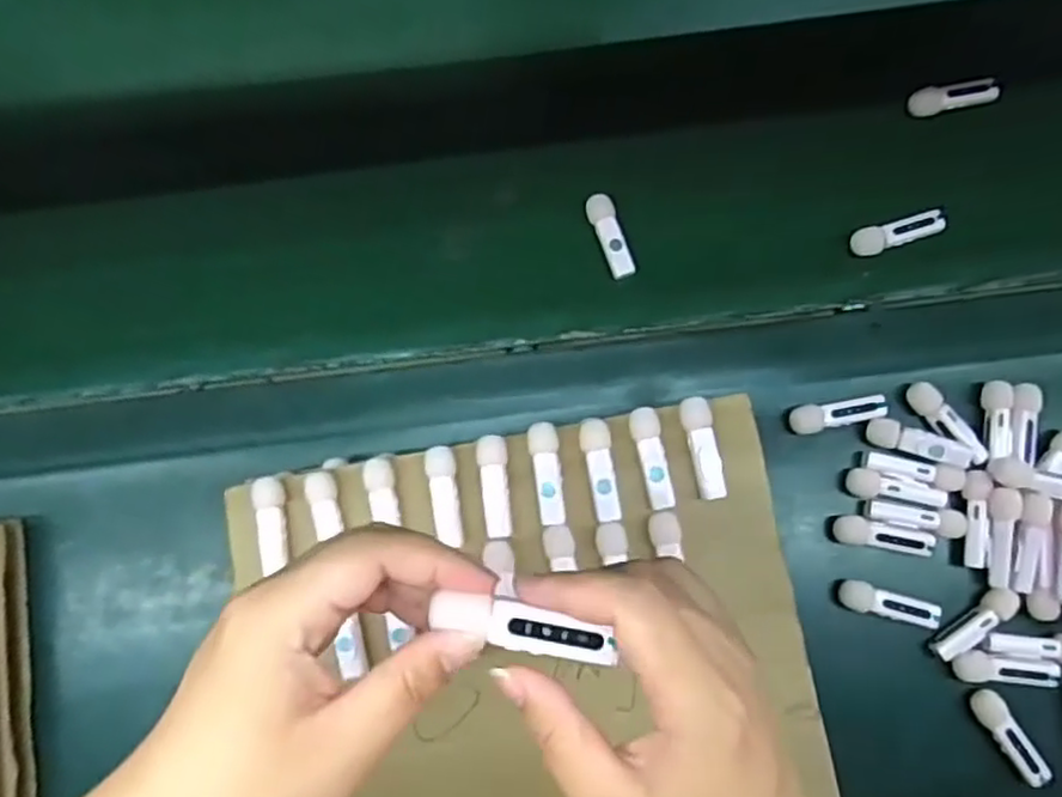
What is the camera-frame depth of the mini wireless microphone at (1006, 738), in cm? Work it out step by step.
Edge pixels: (974, 690), (1048, 783)
True span across the line of sight ≈ 7.8 cm
Span in pixels = √((1048 − 974)² + (783 − 690)²) = 119 px
Focal length ≈ 790 px
Depth = focal length × true span / span in pixels = 790 × 7.8 / 119 = 51.8 cm
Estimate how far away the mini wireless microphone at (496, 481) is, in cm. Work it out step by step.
Edge pixels: (490, 435), (497, 539)
True span across the line of sight ≈ 6.7 cm
Span in pixels = √((497 − 490)² + (539 − 435)²) = 104 px
Depth = focal length × true span / span in pixels = 790 × 6.7 / 104 = 50.9 cm
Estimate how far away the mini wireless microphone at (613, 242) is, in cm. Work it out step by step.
Edge pixels: (594, 193), (624, 277)
True span across the line of sight ≈ 6.6 cm
Span in pixels = √((624 − 594)² + (277 − 193)²) = 89 px
Depth = focal length × true span / span in pixels = 790 × 6.6 / 89 = 58.6 cm
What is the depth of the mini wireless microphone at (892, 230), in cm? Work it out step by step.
Edge pixels: (849, 247), (946, 221)
True span across the line of sight ≈ 7.4 cm
Span in pixels = √((946 − 849)² + (247 − 221)²) = 100 px
Depth = focal length × true span / span in pixels = 790 × 7.4 / 100 = 58.5 cm
